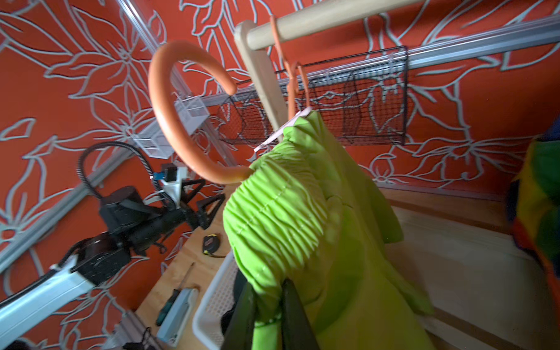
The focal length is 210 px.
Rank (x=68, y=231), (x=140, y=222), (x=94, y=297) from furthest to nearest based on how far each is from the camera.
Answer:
(x=94, y=297) > (x=68, y=231) > (x=140, y=222)

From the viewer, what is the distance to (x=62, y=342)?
0.638 m

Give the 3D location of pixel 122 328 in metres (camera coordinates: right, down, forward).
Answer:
(-0.585, 0.532, 0.740)

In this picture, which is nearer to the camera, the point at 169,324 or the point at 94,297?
the point at 169,324

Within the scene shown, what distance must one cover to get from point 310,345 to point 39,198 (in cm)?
87.9

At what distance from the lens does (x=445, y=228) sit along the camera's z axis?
22.25 inches

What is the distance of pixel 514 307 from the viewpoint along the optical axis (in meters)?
0.431

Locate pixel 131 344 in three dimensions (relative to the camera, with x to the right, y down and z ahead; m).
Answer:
(-0.394, 0.419, 0.531)

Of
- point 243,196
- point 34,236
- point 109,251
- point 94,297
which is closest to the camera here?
point 243,196

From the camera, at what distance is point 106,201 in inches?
14.96

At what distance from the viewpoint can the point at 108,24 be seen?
0.674 m

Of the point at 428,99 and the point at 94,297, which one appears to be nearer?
the point at 428,99

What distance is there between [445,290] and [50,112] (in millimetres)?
1131

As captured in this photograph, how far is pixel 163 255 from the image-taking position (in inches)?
35.02

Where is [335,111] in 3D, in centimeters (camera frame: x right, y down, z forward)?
(16.9, -18.2, 64.9)

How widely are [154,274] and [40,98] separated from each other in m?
0.690

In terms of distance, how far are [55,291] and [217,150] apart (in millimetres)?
796

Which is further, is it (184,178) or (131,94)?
(131,94)

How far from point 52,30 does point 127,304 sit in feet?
2.935

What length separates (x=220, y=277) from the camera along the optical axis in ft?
2.005

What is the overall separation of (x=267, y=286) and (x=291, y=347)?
0.022m

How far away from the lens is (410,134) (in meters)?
0.598

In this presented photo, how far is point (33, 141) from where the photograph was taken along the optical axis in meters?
0.554
